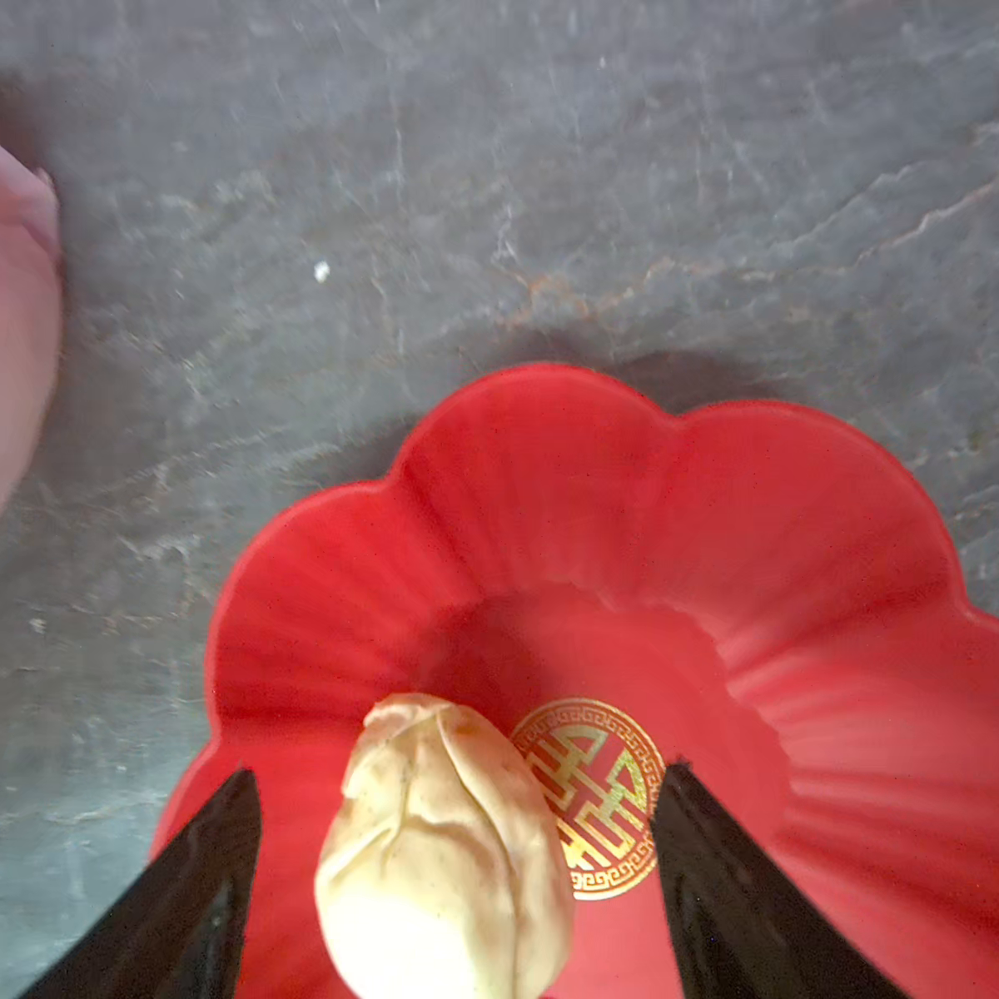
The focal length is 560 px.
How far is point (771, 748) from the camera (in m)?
0.189
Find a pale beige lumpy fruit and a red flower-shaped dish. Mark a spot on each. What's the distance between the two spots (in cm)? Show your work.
Pale beige lumpy fruit: pixel (440, 847), depth ≈ 13.9 cm
Red flower-shaped dish: pixel (873, 658), depth ≈ 16.7 cm
Difference in the image plane ≈ 13.3 cm
Depth difference = 16.7 - 13.9 = 2.8 cm
Total distance = sqrt(difference in the image plane^2 + depth difference^2) = sqrt(13.3^2 + 2.8^2) = 13.6 cm
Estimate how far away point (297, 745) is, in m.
0.182
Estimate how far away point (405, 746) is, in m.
0.155
